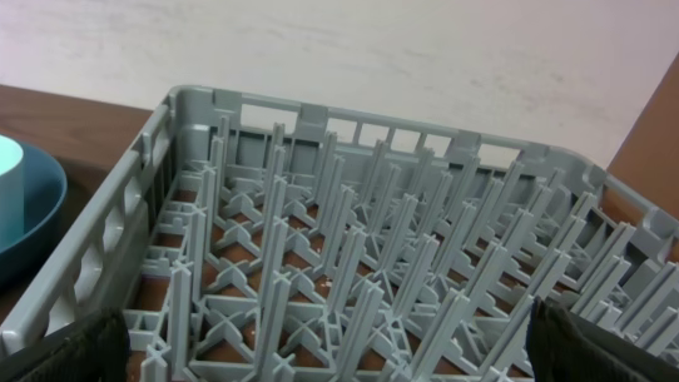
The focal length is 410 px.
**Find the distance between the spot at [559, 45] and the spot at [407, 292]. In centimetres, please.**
roughly 47.4 centimetres

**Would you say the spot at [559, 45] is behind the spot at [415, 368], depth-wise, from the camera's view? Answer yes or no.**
yes

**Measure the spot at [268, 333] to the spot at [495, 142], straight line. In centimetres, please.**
roughly 37.5 centimetres

